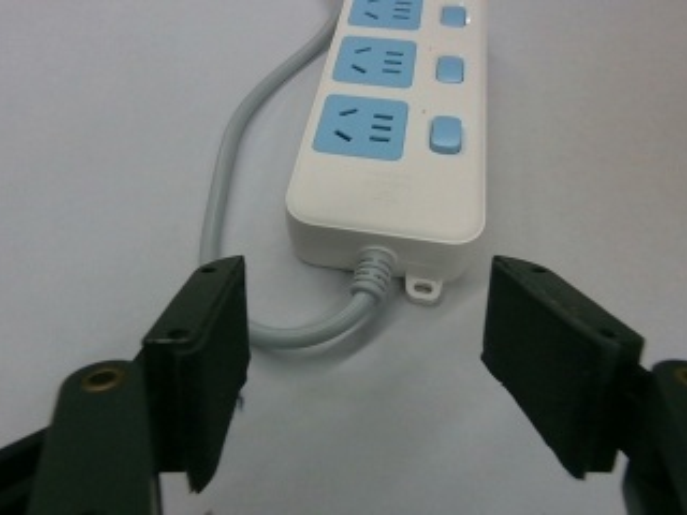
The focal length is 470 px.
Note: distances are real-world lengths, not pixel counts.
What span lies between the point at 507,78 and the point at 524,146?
5.1cm

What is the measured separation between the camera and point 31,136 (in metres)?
0.224

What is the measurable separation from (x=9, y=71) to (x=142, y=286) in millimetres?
173

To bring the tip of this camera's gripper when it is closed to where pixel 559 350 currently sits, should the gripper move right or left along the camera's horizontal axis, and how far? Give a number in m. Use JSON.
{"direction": "right", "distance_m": 0.030}

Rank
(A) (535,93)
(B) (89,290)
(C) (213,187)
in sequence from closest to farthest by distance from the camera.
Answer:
(B) (89,290) → (C) (213,187) → (A) (535,93)

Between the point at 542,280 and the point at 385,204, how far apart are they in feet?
0.275

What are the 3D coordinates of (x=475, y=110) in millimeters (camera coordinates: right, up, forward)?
(55, 61, 195)

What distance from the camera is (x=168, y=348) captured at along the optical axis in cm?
6.8

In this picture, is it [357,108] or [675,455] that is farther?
[357,108]

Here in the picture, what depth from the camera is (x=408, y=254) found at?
166 mm

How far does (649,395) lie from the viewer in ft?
0.224

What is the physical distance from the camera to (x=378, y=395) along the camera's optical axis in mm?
158

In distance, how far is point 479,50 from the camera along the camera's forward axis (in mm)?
216

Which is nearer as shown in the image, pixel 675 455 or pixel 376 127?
pixel 675 455

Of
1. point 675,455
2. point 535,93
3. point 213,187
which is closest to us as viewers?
point 675,455

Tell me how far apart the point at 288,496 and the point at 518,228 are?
0.444 feet

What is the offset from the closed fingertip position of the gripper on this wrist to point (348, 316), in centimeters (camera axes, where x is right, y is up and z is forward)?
(-0.5, -1.3, 4.6)

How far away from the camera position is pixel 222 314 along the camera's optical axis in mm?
80

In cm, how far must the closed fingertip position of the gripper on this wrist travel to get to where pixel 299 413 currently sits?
6.3

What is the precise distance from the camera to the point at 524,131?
22.7 cm

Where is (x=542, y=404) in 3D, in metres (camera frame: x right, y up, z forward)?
(0.036, -0.027, 0.085)

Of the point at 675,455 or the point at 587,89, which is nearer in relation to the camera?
the point at 675,455

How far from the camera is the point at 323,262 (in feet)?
0.586

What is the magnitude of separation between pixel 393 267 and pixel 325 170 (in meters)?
0.044

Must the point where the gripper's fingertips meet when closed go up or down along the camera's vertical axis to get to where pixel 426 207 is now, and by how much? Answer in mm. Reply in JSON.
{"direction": "up", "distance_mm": 26}

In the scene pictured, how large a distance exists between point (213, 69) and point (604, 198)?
0.205 meters

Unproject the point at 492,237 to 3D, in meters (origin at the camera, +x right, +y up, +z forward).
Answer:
(0.061, 0.008, 0.193)
